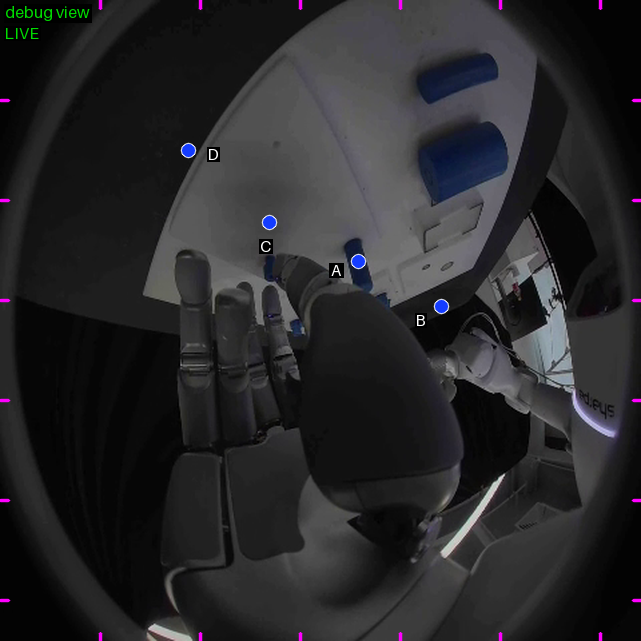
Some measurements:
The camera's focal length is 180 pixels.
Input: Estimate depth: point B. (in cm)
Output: 50.1 cm.
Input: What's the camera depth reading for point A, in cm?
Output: 14.6 cm.
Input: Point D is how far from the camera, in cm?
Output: 6.3 cm.
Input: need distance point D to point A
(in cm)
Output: 13.5 cm.
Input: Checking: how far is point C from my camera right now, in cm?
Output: 11.3 cm.
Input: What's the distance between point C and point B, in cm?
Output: 58.6 cm.
